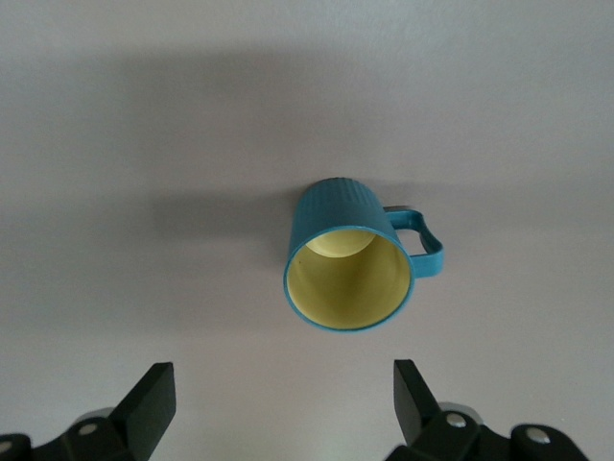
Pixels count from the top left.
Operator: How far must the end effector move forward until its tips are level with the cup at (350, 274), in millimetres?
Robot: 145 mm
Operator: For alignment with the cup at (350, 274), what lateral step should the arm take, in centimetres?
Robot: Right: 4.6 cm
